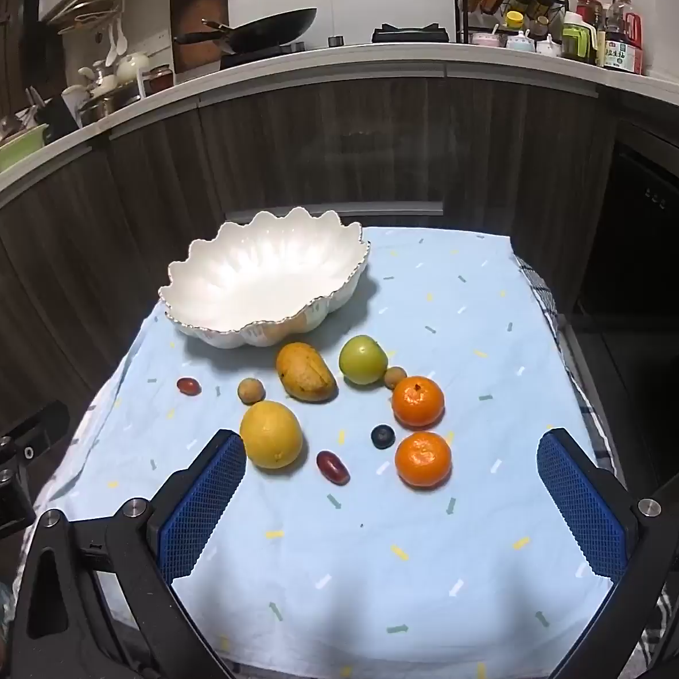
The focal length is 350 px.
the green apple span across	0.048m
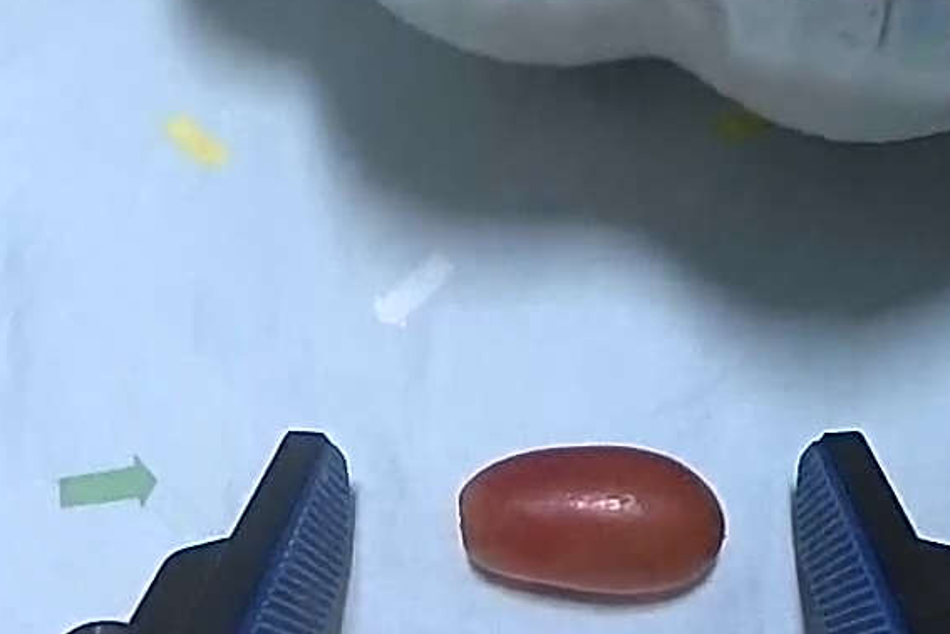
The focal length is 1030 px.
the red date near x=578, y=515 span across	0.017m
